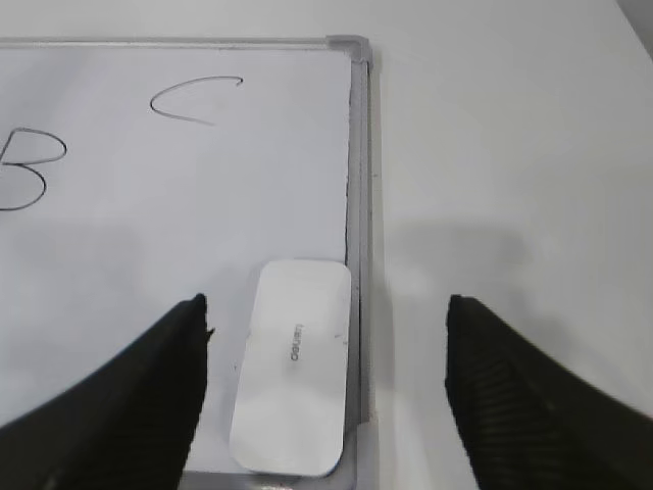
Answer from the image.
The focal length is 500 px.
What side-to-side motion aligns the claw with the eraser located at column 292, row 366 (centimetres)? 1.7 to the left
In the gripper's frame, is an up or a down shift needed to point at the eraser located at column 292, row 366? down
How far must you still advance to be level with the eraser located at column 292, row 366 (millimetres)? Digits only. 135
